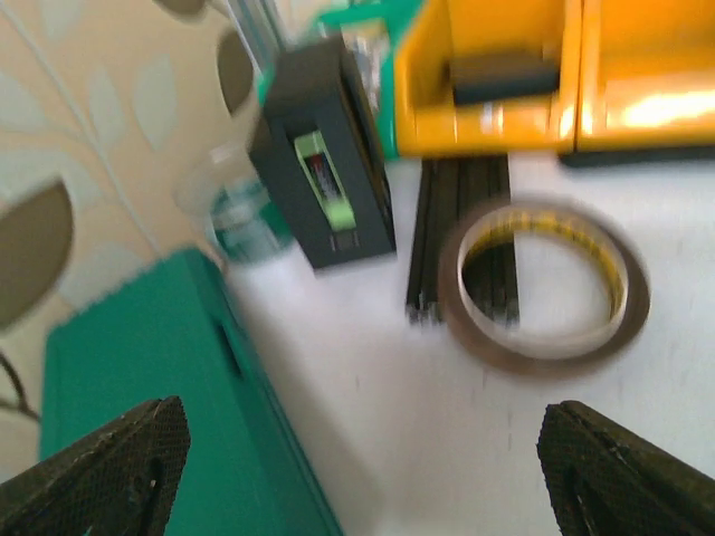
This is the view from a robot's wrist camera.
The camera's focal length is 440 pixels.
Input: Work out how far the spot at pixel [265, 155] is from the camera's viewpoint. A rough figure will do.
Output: 23 cm
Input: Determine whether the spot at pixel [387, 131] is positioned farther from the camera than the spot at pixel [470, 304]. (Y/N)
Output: Y
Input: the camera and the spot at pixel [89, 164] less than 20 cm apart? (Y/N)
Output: N
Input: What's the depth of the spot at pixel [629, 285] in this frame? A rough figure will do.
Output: 20 cm
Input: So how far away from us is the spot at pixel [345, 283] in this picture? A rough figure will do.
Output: 30 cm
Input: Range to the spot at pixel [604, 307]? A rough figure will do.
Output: 23 cm
